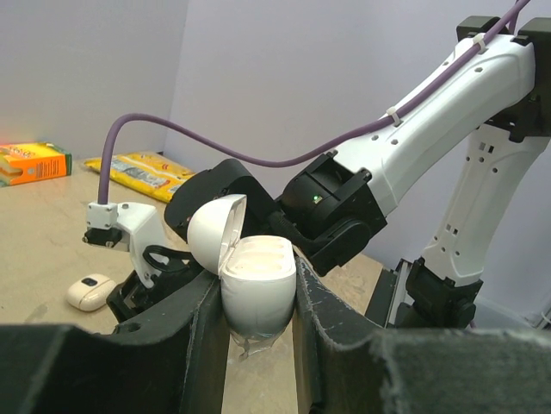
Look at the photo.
<question>What distance is there between the surface at (344,321) and the surface at (3,289)?
[A] 42.5 inches
[B] 18.4 inches
[C] 27.9 inches</question>
<answer>[B] 18.4 inches</answer>
<question>What distance is the surface at (58,47) from the camera at?
[A] 12.3 inches
[B] 24.9 inches</question>
<answer>[B] 24.9 inches</answer>
<question>Which sits in front relative to the camera, the surface at (344,321) or the surface at (374,309)?
[A] the surface at (344,321)
[B] the surface at (374,309)</question>
<answer>[A] the surface at (344,321)</answer>
<question>Ranking the surface at (103,47) and the surface at (3,289) by distance from the camera, which comes out farther?
[A] the surface at (103,47)
[B] the surface at (3,289)</question>
<answer>[A] the surface at (103,47)</answer>
<question>Which of the surface at (186,308) or the surface at (340,379) is the shorter distance from the camera?
[A] the surface at (186,308)
[B] the surface at (340,379)</question>
<answer>[B] the surface at (340,379)</answer>
